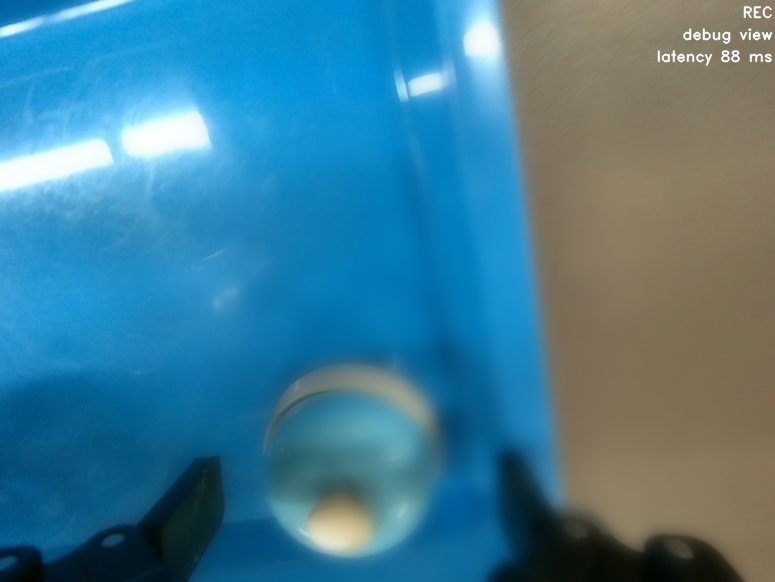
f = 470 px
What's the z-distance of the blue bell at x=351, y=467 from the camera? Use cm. The blue bell at x=351, y=467 sits about 14.4 cm away.
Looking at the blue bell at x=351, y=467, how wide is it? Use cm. Maybe 5.9 cm.
